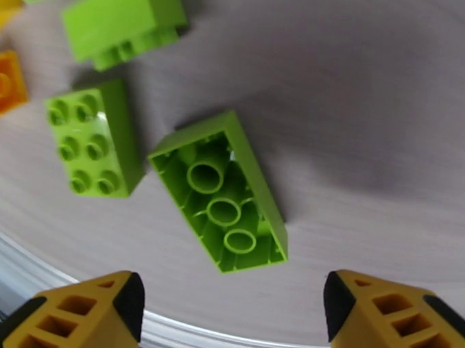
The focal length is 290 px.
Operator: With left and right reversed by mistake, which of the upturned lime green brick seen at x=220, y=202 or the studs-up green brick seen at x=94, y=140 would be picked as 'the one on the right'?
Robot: the studs-up green brick
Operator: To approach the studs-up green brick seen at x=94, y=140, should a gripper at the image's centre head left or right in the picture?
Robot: left
